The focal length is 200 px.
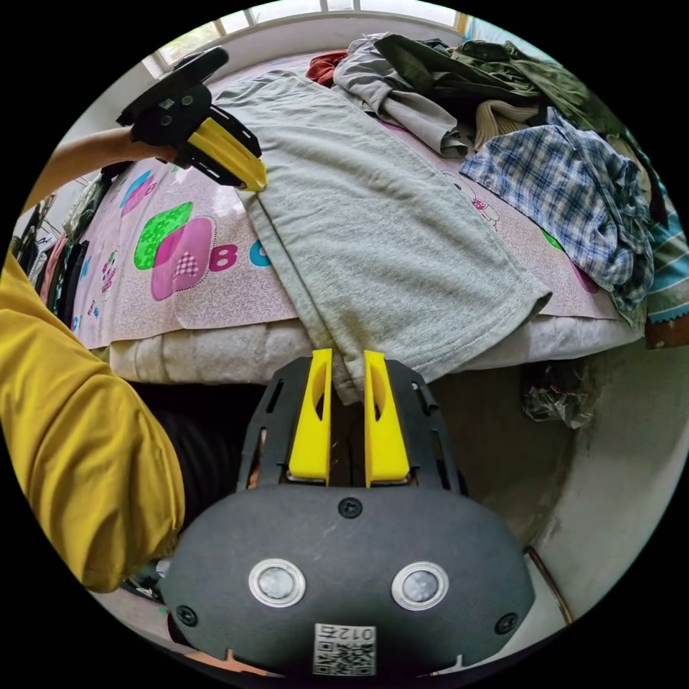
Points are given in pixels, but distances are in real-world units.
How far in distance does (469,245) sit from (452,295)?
8.0cm

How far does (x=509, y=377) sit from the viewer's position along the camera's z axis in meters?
0.955

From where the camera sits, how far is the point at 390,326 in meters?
0.191

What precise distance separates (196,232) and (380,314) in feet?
0.932

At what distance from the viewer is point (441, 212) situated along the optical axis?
20.6cm

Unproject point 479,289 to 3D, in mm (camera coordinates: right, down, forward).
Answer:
(151, -71, 195)

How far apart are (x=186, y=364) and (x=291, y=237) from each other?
0.666ft

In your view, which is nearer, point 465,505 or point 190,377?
point 465,505

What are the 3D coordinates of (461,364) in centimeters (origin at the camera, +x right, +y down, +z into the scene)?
(13.0, 1.5, 20.6)

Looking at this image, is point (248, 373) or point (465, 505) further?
point (248, 373)

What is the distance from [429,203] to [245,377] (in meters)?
0.314

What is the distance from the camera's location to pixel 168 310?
20.1cm

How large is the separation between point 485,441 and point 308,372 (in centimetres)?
125.0

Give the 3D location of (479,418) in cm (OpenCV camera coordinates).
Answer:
(72.8, 36.9, 93.6)

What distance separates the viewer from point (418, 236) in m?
0.203

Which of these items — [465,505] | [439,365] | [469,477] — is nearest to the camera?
[465,505]

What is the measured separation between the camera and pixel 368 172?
0.218m

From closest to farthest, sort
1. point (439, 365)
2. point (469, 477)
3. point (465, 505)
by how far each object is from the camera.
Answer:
1. point (465, 505)
2. point (439, 365)
3. point (469, 477)

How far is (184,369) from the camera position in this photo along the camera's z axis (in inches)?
8.24

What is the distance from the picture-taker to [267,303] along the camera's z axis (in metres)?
0.204

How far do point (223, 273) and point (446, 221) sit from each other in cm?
28.5

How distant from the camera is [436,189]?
0.691 ft
